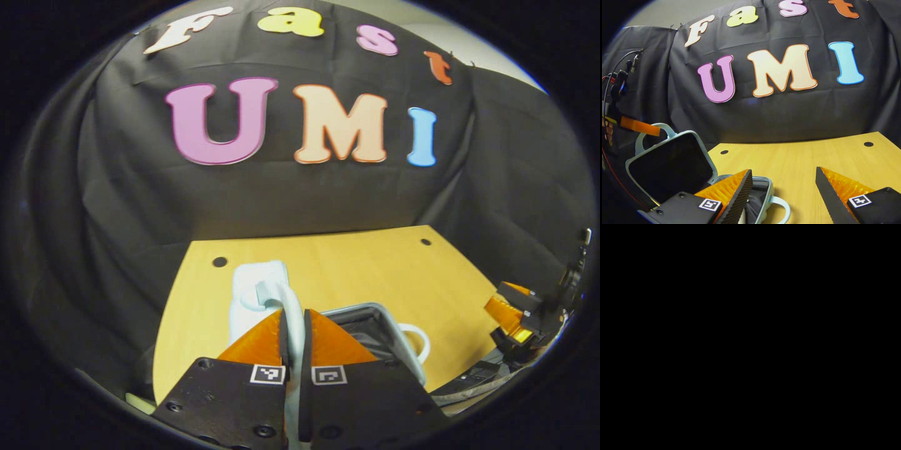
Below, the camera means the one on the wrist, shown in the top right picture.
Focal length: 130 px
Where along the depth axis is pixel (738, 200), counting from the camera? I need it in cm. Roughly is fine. 9
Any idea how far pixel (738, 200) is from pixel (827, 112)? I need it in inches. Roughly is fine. 28
